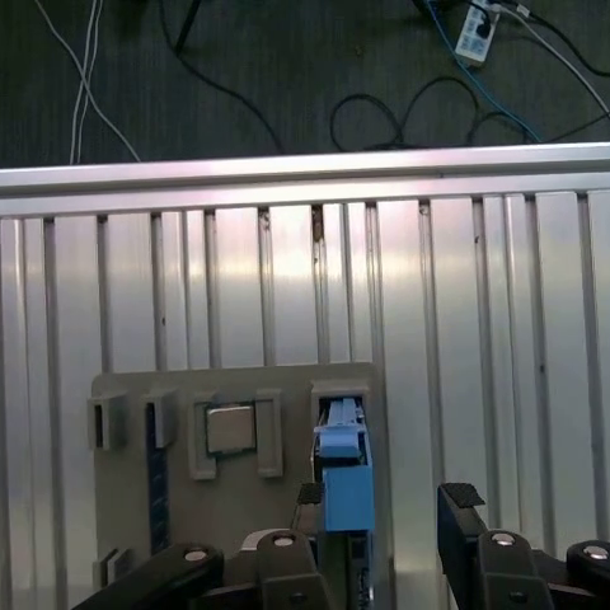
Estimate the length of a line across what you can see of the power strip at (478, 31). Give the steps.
Real span ≈ 8.1 cm
Opposite edges: (462, 26), (494, 36)
Span in the image = √((494 - 462)² + (36 - 26)²) = 34 px
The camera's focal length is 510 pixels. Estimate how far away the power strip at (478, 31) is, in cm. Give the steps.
Distance from the camera = focal length · real span / span in the image = 510 · 8.1 / 34 = 121.5 cm
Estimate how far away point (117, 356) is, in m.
0.37
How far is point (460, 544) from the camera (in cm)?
12.0
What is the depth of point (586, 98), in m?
1.25
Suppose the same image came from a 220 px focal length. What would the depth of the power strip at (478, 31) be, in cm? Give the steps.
Distance from the camera = focal length · real span / span in the image = 220 · 8.1 / 34 = 52.4 cm
